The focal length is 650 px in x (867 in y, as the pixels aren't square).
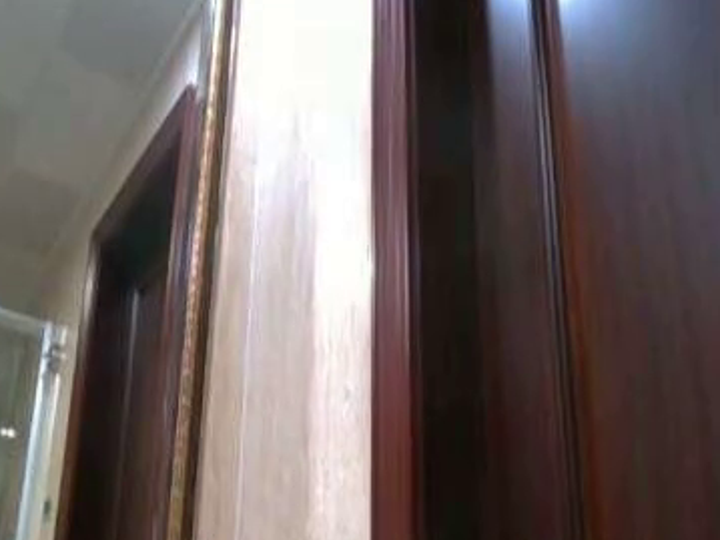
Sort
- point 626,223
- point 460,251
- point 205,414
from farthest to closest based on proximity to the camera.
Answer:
point 205,414
point 460,251
point 626,223

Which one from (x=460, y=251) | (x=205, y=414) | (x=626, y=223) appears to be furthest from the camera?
(x=205, y=414)

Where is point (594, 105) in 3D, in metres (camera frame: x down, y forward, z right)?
(-0.151, 0.838, 0.288)

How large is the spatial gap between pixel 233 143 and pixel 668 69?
808 mm

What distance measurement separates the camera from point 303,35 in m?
1.335

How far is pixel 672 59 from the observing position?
766 mm

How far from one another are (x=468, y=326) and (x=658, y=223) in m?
0.247

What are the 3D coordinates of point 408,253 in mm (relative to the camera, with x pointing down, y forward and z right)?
(-15, 867, 61)

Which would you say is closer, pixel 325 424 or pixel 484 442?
pixel 484 442

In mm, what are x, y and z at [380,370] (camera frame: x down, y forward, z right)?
(98, 854, 24)

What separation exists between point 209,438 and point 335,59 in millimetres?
556

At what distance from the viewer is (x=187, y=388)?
1086mm

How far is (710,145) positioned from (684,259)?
9.3cm

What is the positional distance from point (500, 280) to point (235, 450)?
526 mm

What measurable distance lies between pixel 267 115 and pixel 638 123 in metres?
0.781

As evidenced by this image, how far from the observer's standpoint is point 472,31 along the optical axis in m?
1.040

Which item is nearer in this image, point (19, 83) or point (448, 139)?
point (19, 83)

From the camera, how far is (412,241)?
870 millimetres

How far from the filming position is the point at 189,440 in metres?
1.067

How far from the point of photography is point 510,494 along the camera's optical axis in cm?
78.6

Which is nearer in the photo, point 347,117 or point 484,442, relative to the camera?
point 484,442

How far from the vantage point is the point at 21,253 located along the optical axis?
72.7 centimetres

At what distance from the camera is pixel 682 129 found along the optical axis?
735 mm
